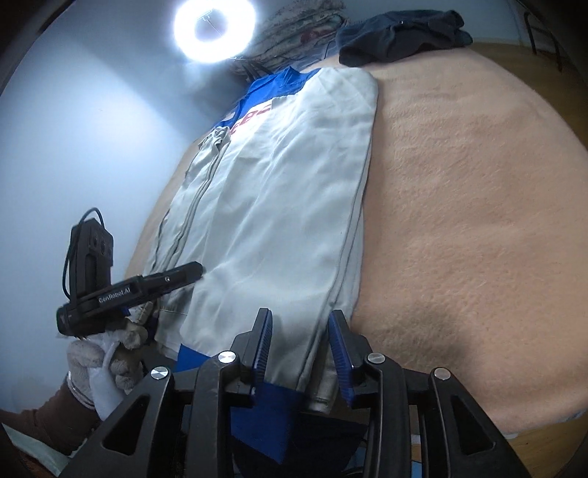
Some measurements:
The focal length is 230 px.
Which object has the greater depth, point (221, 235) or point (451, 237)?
point (221, 235)

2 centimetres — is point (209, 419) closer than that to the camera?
Nope

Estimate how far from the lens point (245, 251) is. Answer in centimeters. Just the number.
19.2

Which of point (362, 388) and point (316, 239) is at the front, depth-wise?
point (362, 388)

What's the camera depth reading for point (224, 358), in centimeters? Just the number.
7.2

